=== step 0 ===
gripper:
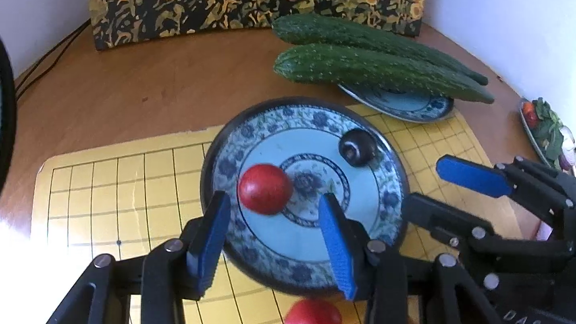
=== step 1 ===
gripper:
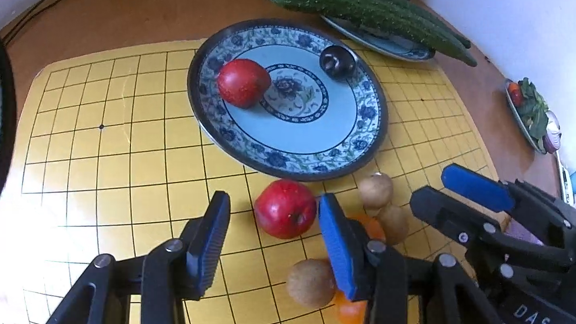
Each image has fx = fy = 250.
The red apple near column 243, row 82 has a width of 0.03 m.
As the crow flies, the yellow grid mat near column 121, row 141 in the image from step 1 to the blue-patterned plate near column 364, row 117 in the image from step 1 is 0.17 m.
